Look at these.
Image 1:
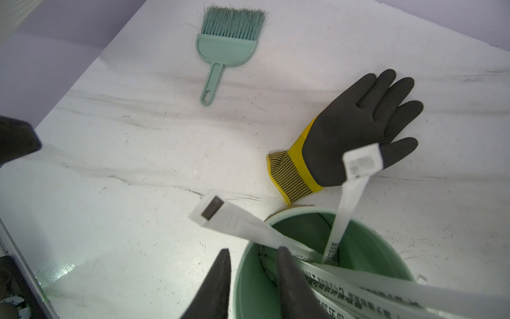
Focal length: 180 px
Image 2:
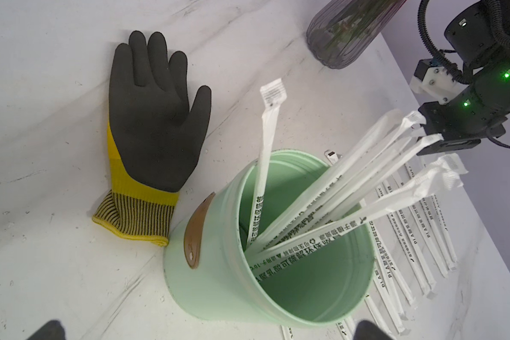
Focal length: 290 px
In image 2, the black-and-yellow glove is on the left.
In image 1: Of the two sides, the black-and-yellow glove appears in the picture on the right.
